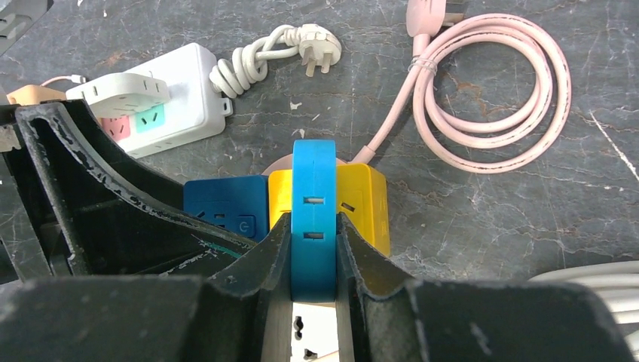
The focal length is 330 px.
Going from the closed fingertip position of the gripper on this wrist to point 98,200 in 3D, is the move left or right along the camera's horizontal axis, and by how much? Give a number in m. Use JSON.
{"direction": "left", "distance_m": 0.080}

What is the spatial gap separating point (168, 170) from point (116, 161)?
0.125m

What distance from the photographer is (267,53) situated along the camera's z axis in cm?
26.9

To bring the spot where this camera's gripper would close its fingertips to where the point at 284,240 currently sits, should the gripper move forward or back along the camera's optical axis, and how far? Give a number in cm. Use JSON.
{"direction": "back", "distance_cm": 3.5}

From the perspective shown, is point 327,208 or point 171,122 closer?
point 327,208

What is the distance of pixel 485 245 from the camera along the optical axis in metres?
0.225

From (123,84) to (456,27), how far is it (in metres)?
0.243

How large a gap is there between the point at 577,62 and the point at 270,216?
0.733 feet

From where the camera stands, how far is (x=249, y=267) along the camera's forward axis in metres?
0.089

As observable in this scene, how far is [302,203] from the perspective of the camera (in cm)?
11.9

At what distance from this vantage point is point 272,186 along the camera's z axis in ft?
0.601

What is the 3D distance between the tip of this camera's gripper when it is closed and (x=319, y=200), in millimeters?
32

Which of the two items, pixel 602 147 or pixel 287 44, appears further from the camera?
pixel 287 44

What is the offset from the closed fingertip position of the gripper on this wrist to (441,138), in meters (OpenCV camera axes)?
(0.093, -0.049, 0.090)

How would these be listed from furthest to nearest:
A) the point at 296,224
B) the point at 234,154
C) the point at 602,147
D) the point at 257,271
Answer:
the point at 234,154 → the point at 602,147 → the point at 296,224 → the point at 257,271

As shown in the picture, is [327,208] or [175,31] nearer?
[327,208]

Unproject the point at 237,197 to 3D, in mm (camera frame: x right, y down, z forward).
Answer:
(-48, 9, 194)

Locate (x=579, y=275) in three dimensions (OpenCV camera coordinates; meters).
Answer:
(0.162, 0.058, 0.199)

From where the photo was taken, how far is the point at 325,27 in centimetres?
27.5

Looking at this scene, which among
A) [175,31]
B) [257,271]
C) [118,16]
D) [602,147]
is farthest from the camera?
[118,16]

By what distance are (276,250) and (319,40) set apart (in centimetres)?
19.0

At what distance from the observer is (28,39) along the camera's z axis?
0.408 meters

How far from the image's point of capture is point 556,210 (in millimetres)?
213

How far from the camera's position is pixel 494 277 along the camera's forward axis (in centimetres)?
22.2

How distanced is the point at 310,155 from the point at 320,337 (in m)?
0.160

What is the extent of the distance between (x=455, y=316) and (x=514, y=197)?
0.699 ft

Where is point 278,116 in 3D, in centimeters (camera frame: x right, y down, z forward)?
(-3.4, -5.7, 28.4)
